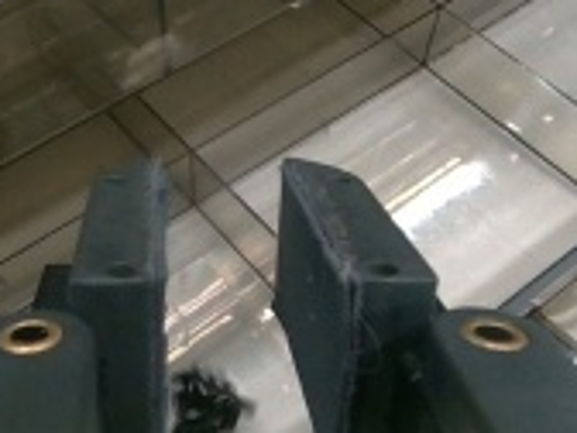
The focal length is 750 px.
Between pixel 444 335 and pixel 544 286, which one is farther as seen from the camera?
pixel 544 286

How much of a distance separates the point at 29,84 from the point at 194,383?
6.1 centimetres

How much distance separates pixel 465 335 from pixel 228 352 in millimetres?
74

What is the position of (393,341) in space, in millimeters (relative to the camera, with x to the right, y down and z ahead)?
(12, 14, 87)

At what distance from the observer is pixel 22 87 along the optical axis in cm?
12.0

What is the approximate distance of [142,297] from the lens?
0.264ft

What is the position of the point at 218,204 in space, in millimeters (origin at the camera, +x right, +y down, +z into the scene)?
(-16, -3, 168)

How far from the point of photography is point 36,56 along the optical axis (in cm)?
11.9

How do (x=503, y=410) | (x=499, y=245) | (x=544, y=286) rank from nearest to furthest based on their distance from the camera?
1. (x=503, y=410)
2. (x=544, y=286)
3. (x=499, y=245)

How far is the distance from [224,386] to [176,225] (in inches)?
1.62

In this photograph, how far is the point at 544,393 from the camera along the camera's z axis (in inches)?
2.82

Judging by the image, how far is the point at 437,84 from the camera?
0.196 meters

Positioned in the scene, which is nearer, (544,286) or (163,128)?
(544,286)

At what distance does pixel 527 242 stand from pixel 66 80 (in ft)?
0.335

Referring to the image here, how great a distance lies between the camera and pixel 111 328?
0.264ft

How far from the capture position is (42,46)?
118 mm

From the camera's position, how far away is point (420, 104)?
19.1cm

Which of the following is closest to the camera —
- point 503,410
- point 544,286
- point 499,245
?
point 503,410

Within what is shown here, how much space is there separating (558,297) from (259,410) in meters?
0.058

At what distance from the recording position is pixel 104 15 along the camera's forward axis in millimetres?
123

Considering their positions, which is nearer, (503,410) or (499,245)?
(503,410)

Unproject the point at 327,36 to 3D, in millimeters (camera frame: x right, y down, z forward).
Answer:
(9, -47, 203)

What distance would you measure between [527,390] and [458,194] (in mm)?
106
